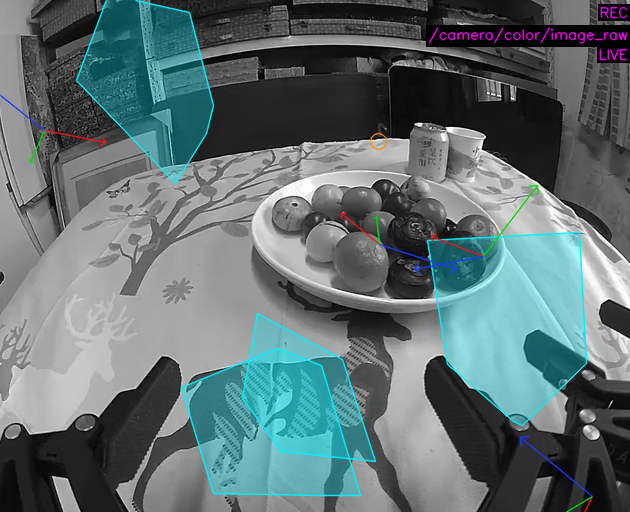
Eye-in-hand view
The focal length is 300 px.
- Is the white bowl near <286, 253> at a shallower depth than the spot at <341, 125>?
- Yep.
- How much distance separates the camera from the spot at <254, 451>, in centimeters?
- 14.7 cm.
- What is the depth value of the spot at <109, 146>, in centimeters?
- 97.1 cm.
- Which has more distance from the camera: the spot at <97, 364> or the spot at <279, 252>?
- The spot at <279, 252>.
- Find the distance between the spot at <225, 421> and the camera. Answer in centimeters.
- 16.2 cm.
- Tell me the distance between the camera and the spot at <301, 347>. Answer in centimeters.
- 21.0 cm.
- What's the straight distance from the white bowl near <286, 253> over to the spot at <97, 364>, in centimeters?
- 20.5 cm.
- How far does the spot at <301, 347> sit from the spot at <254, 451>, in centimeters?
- 8.4 cm.
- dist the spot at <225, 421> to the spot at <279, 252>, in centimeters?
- 16.5 cm.
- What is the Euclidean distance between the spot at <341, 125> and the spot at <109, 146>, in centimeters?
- 97.1 cm.
